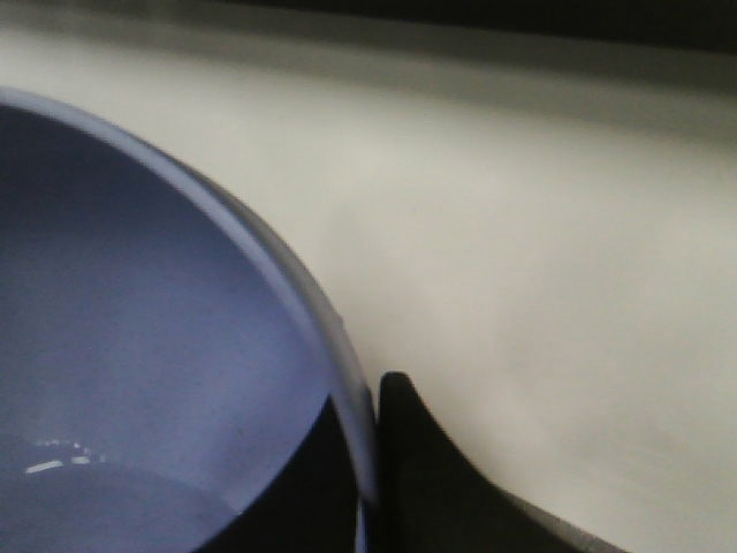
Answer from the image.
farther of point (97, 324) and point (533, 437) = Point (533, 437)
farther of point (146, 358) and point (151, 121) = Point (151, 121)
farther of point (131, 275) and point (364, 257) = Point (364, 257)
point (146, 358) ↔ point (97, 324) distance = 1.5 cm
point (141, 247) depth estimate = 14.0 cm
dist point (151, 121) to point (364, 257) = 19.6 cm
